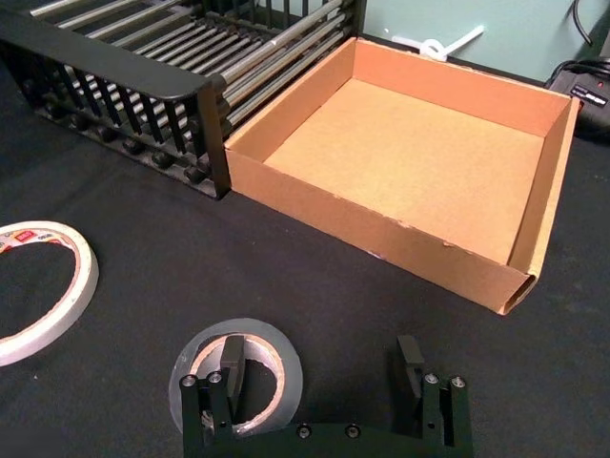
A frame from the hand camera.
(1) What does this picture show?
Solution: A black gripper is over a dark surface with two rolls of tape, an open cardboard box and a black rack with metal rods.
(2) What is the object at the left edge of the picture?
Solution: It is a roll of white tape, partly cut off by the edge of the picture.
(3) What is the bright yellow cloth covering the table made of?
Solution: The surface under the objects is black, not bright yellow.
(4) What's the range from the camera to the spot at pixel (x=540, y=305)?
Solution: roughly 219 millimetres
